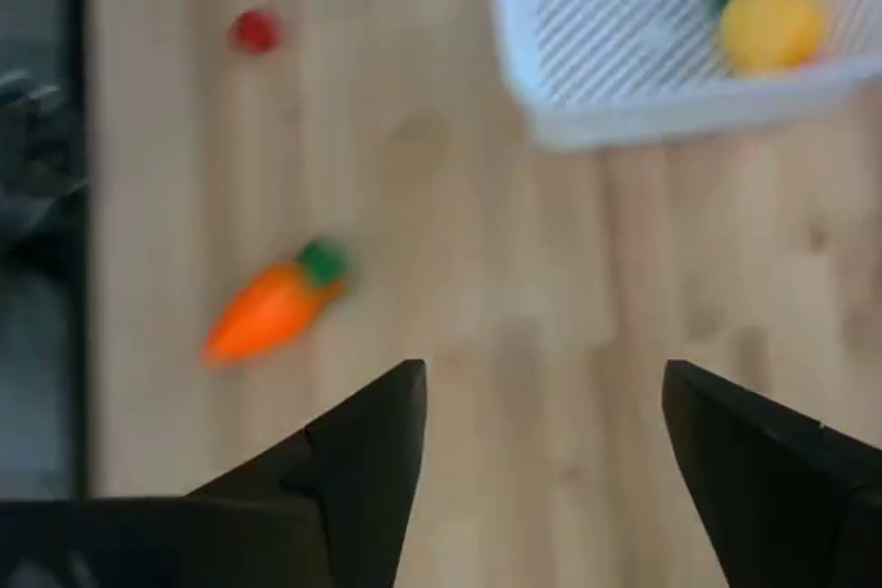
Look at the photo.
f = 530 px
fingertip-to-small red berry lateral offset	169 millimetres to the left.
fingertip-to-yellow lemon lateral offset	139 millimetres to the right.
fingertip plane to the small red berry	271 millimetres.
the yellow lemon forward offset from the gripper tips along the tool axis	236 millimetres.
